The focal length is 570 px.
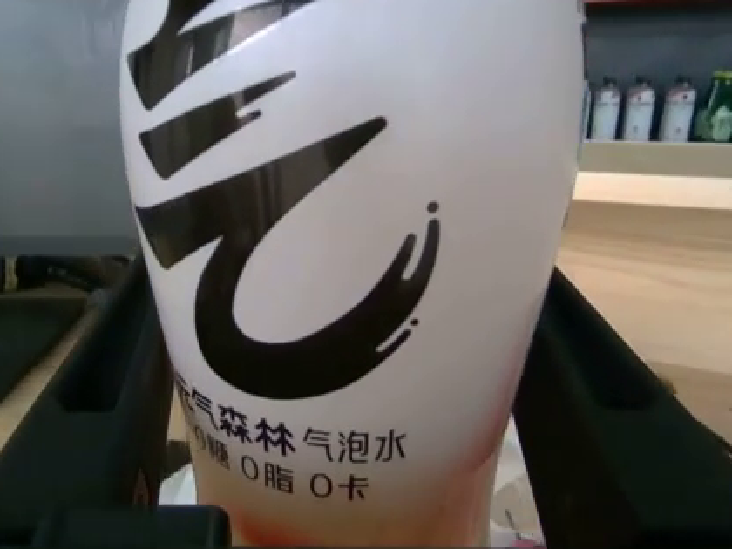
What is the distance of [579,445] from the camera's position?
8.4 cm

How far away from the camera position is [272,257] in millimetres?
70

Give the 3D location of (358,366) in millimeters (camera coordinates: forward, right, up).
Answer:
(77, -1, -12)

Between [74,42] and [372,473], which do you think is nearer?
[372,473]

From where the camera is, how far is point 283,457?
0.085 m

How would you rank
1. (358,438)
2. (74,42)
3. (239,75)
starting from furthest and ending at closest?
(74,42), (358,438), (239,75)

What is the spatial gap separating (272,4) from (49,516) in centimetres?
6.0

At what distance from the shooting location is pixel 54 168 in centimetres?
41.5

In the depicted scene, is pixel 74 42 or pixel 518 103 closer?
pixel 518 103

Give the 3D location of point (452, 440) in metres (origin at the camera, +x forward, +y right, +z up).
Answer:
(0.089, 0.013, -0.025)

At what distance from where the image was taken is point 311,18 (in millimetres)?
59

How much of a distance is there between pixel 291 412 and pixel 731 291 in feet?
1.518

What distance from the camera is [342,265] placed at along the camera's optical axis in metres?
0.070

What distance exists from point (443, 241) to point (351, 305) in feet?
0.045

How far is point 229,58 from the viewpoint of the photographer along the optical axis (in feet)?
0.200

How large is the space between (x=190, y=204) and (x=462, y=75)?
0.035 metres

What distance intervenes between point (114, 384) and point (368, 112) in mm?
57

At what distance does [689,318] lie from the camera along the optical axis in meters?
0.468

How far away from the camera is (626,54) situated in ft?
5.107

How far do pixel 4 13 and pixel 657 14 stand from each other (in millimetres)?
1547

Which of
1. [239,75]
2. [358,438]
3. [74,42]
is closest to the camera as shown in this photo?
[239,75]

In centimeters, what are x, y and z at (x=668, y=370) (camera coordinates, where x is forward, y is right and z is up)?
(47.8, 23.1, -7.4)

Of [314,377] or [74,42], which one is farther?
[74,42]
